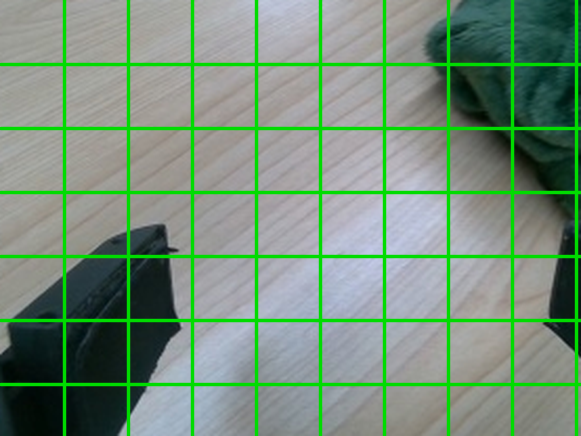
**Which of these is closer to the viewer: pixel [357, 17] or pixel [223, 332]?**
pixel [223, 332]

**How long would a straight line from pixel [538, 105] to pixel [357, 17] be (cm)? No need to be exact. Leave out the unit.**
10

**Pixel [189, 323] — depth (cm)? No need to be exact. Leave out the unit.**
15

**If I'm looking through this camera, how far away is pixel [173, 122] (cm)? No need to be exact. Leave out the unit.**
19

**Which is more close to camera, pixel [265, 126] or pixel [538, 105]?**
pixel [538, 105]

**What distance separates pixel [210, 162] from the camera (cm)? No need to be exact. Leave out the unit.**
18

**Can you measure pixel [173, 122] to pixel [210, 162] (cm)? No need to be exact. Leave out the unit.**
3

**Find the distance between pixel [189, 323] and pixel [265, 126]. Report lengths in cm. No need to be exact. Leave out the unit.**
8

